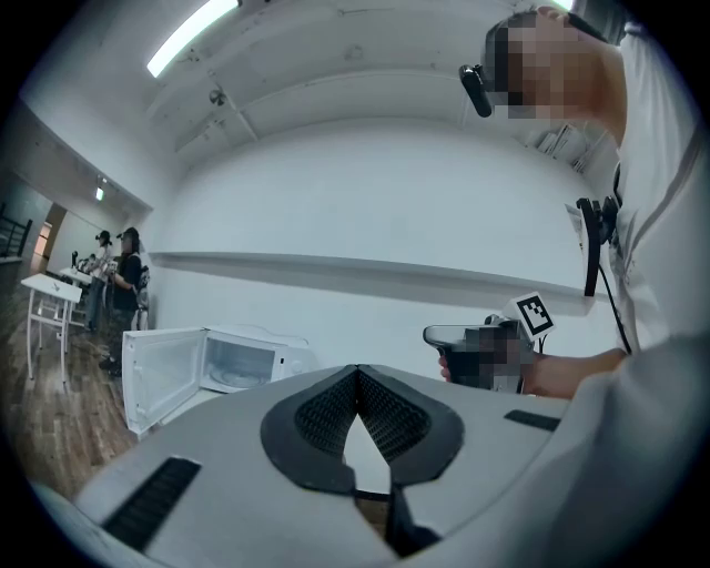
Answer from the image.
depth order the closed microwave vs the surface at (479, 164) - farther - not in frame
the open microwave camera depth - 69.8 cm
